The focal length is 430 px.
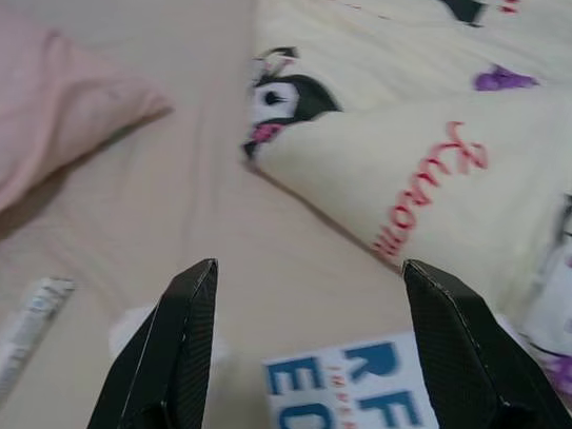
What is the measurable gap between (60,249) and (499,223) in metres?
0.396

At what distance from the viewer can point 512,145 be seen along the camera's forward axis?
37.4cm

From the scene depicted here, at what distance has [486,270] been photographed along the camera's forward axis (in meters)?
0.352

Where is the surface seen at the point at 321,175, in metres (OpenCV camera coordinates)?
(0.034, -0.036, 0.403)

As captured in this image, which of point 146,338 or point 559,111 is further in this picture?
point 559,111

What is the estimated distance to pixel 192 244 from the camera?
16.32 inches

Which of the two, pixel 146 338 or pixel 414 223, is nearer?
pixel 146 338

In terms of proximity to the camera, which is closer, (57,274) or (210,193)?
(57,274)

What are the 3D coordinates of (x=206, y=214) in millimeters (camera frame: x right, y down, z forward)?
(-80, 1, 436)

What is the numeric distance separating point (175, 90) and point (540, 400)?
0.545 m

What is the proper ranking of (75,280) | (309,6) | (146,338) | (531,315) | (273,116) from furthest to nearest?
(309,6) → (273,116) → (75,280) → (531,315) → (146,338)

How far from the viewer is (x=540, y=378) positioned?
0.071 metres

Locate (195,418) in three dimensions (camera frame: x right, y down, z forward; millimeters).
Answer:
(-18, 40, 83)

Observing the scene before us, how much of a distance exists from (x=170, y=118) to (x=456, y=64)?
360 mm

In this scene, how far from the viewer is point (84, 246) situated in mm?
407

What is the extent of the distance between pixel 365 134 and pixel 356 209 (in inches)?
2.70

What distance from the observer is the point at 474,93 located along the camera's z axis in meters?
0.415

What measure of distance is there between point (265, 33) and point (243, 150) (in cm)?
20.3

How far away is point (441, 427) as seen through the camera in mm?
89

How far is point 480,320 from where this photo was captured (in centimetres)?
8.2

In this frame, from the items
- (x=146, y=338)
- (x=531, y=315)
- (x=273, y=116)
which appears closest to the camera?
(x=146, y=338)

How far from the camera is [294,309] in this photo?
38.0 cm

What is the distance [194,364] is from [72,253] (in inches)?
14.48
